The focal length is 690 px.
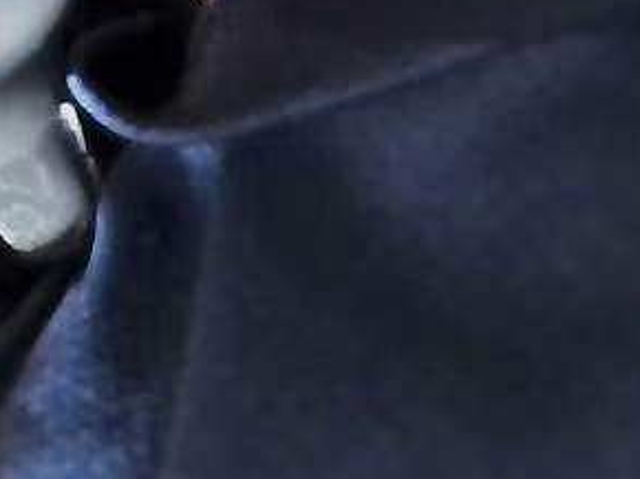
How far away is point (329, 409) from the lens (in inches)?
2.25

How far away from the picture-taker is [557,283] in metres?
0.06

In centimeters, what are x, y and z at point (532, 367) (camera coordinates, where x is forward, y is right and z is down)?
(5.6, 1.5, 0.9)

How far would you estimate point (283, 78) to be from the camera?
0.06 meters

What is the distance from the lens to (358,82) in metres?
0.06

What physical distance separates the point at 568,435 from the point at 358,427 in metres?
0.01

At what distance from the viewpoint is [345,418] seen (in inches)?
2.24

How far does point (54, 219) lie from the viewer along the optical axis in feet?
0.26

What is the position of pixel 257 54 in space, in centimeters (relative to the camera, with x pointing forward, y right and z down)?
(6.7, -0.6, -1.8)

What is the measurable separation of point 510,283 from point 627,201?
0.01m

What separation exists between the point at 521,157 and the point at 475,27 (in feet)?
0.04

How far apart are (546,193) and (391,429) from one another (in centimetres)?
2.2

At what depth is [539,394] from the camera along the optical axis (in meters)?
0.06

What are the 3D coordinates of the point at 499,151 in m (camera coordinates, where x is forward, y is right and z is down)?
(0.059, 0.014, -0.007)

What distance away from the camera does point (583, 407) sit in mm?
55

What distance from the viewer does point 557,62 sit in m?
0.06
